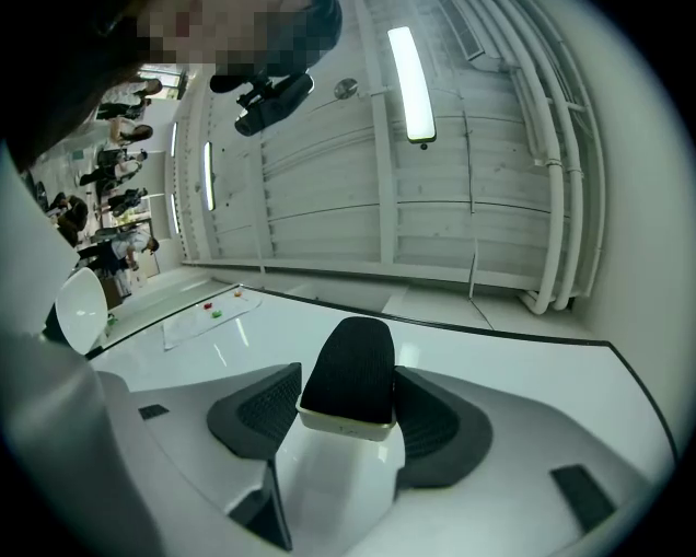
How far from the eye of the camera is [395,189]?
1235 mm

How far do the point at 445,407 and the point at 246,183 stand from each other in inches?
102.89

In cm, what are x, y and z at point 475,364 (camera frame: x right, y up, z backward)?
(19.8, -13.3, -20.1)

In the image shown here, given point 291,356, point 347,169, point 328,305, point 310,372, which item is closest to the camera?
point 310,372

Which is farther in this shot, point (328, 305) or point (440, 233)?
point (440, 233)

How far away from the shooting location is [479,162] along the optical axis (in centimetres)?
92.9

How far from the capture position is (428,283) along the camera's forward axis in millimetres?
1413

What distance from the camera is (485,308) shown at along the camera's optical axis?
0.933 meters

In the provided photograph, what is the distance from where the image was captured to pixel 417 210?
127.8cm

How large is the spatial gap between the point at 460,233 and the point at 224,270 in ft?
11.363

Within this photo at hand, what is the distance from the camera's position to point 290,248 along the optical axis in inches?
81.21

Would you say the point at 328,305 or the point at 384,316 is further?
the point at 328,305

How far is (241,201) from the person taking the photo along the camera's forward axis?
89.35 inches

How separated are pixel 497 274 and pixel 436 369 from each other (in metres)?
1.220

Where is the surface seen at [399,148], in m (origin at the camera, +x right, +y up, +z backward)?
(0.435, 1.100, -1.163)

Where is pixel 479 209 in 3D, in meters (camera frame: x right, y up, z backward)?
(1.027, 0.546, -1.045)

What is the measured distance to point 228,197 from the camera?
2410mm

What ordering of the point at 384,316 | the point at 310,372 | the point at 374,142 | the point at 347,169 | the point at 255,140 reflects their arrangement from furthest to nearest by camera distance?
the point at 255,140 > the point at 347,169 > the point at 374,142 > the point at 384,316 > the point at 310,372

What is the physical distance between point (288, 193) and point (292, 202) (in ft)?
0.467

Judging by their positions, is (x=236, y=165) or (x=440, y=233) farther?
(x=236, y=165)

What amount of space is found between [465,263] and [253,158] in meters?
2.708

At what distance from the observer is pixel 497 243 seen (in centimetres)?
104.6

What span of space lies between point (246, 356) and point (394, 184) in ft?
4.626
